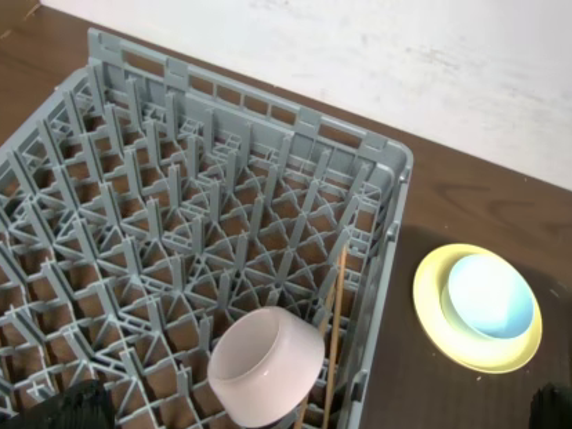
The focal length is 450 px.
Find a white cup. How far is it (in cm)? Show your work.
Location: (265, 363)
Edge pixels: (224, 406), (307, 323)
Span in pixels = √((307 - 224)² + (406 - 323)²) = 117 px
Actual span ≈ 10.7 cm
Distance = focal length × actual span / span in pixels = 450 × 10.7 / 117 = 41.2 cm
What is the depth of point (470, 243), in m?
0.671
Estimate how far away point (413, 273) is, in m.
0.621
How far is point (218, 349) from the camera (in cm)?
44.4
